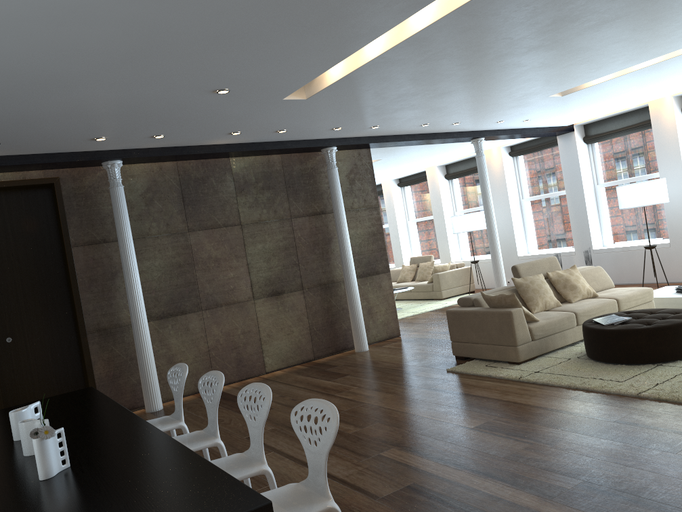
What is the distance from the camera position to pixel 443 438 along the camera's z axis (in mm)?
4460

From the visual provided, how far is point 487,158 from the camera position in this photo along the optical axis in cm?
1296

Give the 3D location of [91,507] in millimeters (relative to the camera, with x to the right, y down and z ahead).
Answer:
(-933, 938, 2243)

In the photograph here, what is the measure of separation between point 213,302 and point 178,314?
472 mm

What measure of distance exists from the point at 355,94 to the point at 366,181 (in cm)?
308

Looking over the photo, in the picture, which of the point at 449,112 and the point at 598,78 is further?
the point at 449,112

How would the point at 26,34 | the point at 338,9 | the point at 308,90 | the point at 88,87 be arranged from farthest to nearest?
the point at 308,90, the point at 88,87, the point at 338,9, the point at 26,34

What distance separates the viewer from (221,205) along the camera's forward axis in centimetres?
781

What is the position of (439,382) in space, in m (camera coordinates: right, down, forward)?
(1.00, 1.28, 6.10)

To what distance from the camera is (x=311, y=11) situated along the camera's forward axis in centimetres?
372

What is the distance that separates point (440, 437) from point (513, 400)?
0.95 metres

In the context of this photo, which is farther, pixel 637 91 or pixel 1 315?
pixel 637 91

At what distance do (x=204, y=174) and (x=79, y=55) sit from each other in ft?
12.8

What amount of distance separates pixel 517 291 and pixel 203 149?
13.5 feet

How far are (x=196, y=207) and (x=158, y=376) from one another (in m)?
2.12

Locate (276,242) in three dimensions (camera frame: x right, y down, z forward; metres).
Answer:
(-0.88, -0.18, 8.19)

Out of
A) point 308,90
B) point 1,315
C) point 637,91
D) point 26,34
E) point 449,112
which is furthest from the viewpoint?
point 637,91

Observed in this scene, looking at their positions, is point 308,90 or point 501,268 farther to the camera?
point 501,268

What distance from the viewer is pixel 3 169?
20.8 ft

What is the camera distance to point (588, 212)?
11.2 m

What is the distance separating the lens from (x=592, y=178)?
37.1ft

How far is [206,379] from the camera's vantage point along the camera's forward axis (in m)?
4.09

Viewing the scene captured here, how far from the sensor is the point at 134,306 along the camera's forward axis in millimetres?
6849
